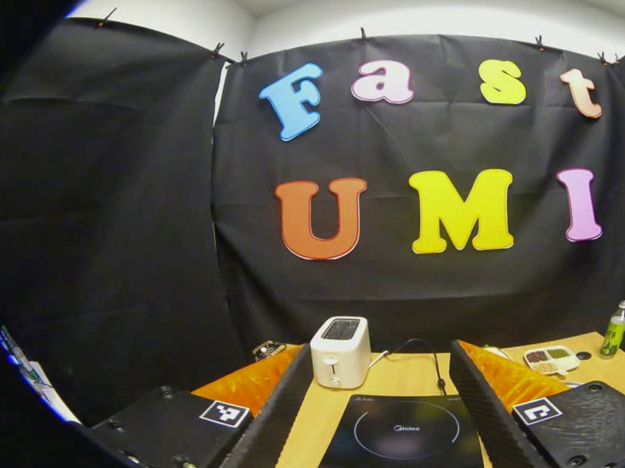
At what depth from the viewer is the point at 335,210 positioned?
0.882m

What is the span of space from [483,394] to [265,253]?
0.914 meters

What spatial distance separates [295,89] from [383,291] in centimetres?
90.4

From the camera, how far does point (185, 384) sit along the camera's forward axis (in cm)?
74.5

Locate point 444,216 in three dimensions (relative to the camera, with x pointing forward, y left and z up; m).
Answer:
(0.771, -0.405, 0.061)

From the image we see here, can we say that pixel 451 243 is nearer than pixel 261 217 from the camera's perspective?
Yes

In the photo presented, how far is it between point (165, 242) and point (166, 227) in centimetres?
5.5

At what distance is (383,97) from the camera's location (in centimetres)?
82.1

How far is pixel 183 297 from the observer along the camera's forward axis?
834mm

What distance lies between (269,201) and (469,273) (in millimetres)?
726

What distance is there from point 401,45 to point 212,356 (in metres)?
1.512

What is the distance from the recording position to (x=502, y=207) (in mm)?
700

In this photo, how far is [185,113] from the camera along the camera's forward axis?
843 millimetres

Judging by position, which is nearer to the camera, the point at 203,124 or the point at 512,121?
the point at 512,121

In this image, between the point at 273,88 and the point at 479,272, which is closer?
the point at 479,272

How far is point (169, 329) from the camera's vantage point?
76.5 centimetres

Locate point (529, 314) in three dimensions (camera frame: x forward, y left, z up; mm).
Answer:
(660, -702, -325)

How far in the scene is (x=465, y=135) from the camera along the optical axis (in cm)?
73.5

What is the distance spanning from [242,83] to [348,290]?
3.468 ft

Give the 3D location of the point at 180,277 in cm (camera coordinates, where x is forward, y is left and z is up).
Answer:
(83.7, 45.5, -16.0)

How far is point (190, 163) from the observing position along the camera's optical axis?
2.903 ft

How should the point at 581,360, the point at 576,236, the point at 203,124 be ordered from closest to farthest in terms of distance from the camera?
the point at 581,360
the point at 576,236
the point at 203,124

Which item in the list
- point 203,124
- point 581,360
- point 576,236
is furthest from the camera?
point 203,124
